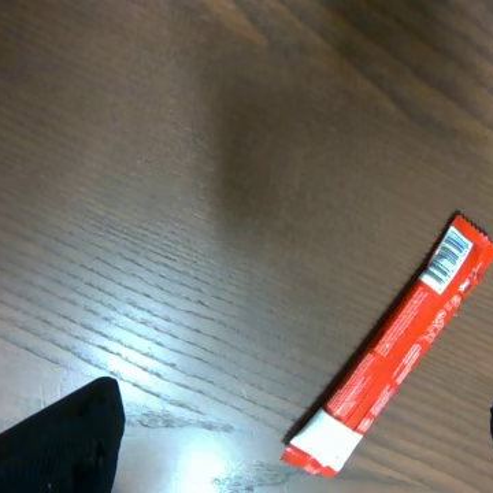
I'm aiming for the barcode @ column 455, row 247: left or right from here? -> right
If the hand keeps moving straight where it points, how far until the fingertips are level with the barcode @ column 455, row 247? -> 13.7 centimeters
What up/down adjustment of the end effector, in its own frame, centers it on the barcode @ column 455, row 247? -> down by 2.9 centimeters
